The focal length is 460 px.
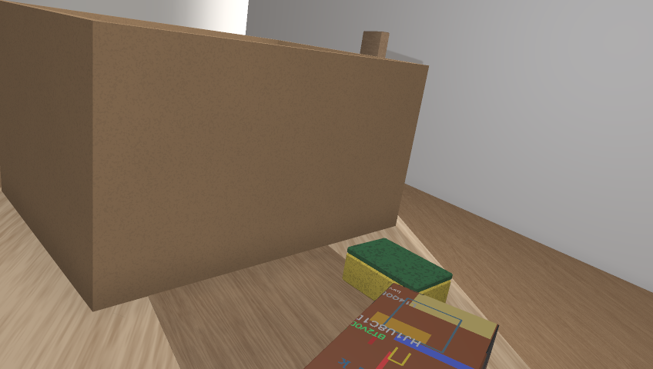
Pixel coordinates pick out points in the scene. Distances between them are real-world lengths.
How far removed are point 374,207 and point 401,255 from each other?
0.140m

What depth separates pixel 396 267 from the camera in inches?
17.18

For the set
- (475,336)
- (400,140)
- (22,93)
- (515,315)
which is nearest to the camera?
(475,336)

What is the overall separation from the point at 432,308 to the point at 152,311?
22.6 cm

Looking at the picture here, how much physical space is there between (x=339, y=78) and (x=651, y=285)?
244.3cm

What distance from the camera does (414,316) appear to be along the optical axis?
0.286 meters

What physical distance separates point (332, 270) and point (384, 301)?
0.197 meters

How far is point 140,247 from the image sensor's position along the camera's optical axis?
0.377 meters

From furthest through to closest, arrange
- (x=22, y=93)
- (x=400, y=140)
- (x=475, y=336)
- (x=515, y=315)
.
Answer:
1. (x=515, y=315)
2. (x=400, y=140)
3. (x=22, y=93)
4. (x=475, y=336)

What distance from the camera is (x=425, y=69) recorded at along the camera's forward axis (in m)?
0.579

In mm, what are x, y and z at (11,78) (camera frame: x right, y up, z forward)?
(-319, 108, 469)

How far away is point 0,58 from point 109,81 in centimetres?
26.8

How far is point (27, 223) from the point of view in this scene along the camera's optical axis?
1.596ft

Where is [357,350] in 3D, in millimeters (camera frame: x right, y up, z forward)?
(17, -88, 246)

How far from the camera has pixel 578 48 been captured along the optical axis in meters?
2.441

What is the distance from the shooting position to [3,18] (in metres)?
0.464

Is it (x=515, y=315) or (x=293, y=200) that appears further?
(x=515, y=315)

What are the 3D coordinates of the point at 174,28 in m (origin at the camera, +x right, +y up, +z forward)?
(-0.208, 0.214, 0.632)

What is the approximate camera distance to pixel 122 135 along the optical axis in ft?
1.111

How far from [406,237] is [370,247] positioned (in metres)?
0.155

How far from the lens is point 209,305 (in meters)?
0.397

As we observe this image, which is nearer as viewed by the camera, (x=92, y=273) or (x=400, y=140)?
(x=92, y=273)

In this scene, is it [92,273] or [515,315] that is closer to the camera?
[92,273]
